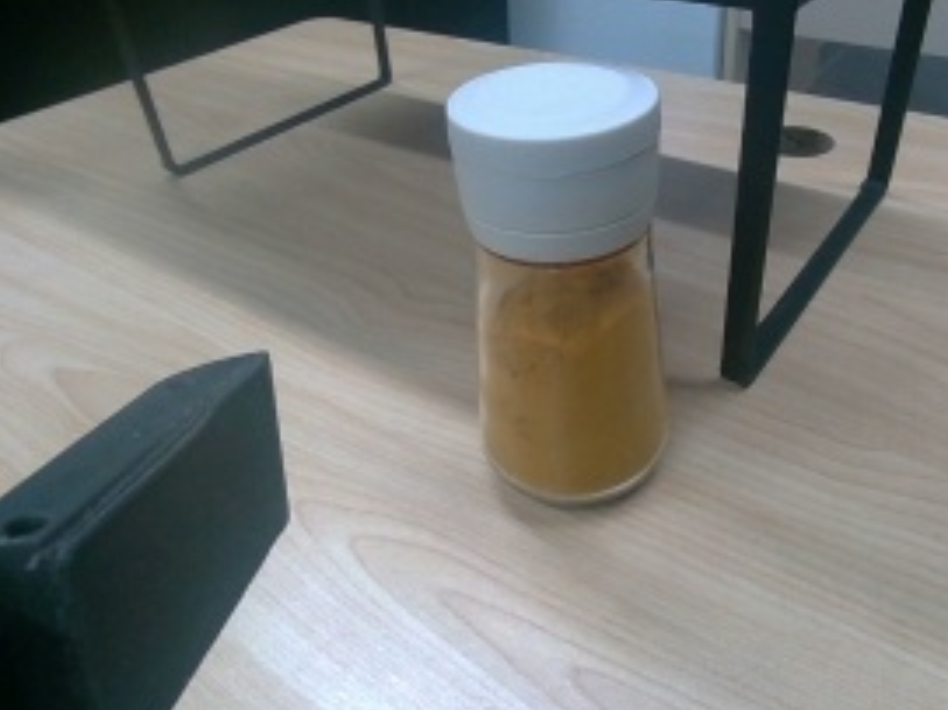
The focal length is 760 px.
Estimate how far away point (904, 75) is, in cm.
43.3
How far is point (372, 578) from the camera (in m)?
0.269
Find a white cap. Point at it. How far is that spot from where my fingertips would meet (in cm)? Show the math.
Where the fingertips would meet: pixel (632, 387), depth ≈ 11.2 cm
White cap: pixel (554, 124), depth ≈ 20.8 cm
Forward = object depth - fingertip depth = 20.8 - 11.2 = 9.6 cm
Right of the fingertips ≈ -1.3 cm
Down from the fingertips ≈ -6.5 cm
Straight-line distance = √(forward² + right² + down²) = √(9.6² + (-1.3)² + (-6.5)²) = 11.7 cm
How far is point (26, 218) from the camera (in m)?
0.500
